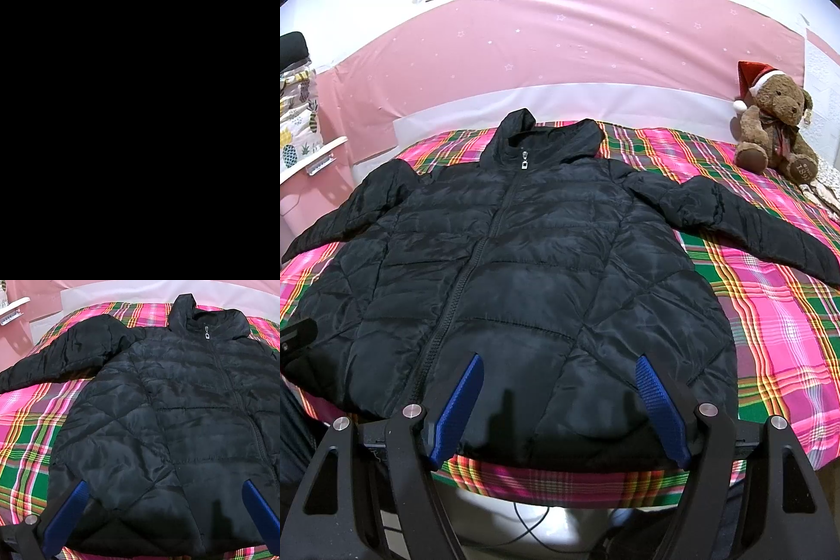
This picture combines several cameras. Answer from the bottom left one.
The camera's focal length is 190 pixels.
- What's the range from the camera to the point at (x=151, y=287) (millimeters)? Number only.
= 745
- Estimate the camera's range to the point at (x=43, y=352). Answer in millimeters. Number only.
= 383
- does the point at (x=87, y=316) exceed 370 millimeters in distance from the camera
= Yes
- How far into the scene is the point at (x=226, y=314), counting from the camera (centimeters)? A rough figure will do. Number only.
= 50
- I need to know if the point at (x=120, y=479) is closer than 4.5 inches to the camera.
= No
